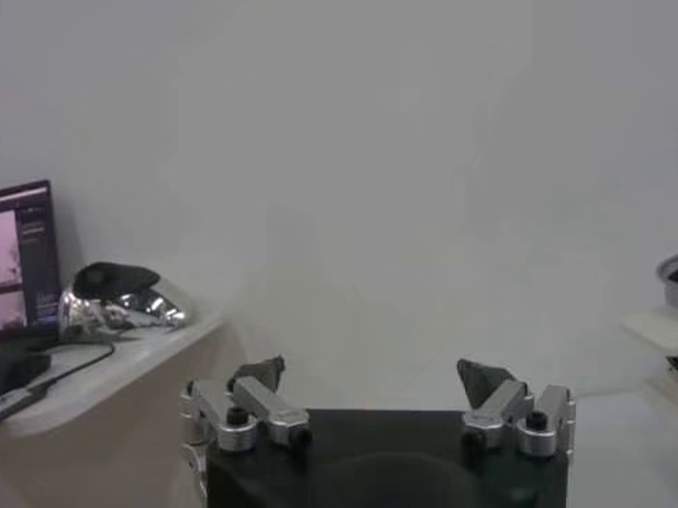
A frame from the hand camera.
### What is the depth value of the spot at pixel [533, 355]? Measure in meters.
Its depth is about 0.67 meters.

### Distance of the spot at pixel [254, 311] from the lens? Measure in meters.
0.76 meters from the camera.

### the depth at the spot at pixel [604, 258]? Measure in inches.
About 25 inches.

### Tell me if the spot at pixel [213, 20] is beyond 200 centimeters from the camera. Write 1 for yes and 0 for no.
0

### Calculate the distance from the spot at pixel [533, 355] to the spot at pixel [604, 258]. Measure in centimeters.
Estimated: 17 centimeters.

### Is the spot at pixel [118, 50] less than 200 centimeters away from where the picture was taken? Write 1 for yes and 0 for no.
1

